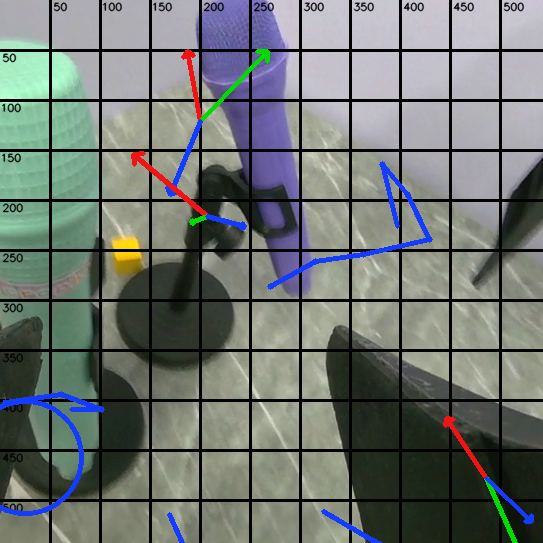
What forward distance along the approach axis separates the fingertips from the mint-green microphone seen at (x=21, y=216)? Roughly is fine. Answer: 13 mm
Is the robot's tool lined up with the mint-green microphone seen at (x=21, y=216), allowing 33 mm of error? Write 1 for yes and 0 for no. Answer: 0
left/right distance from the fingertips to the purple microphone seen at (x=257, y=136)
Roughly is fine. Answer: Right: 36 mm
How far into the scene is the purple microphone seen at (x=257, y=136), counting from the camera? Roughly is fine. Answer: 289 mm
